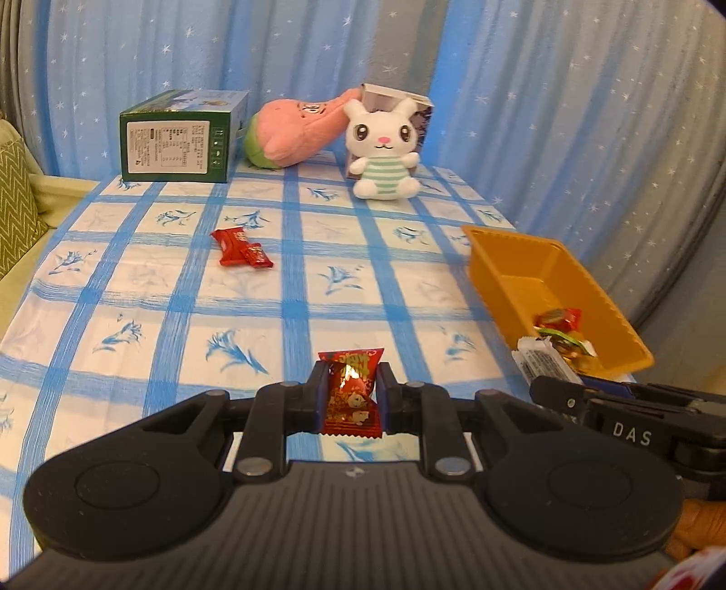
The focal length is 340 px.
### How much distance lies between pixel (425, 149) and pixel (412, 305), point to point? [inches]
~24.1 inches.

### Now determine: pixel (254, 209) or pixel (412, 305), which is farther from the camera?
Pixel (254, 209).

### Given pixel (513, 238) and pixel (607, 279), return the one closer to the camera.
Pixel (513, 238).

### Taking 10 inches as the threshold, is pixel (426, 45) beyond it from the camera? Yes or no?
Yes.

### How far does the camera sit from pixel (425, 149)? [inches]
~33.6 inches.

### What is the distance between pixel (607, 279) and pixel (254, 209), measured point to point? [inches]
~50.3 inches.

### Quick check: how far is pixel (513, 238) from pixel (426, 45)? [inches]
~20.9 inches.

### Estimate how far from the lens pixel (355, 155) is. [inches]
~23.1 inches.

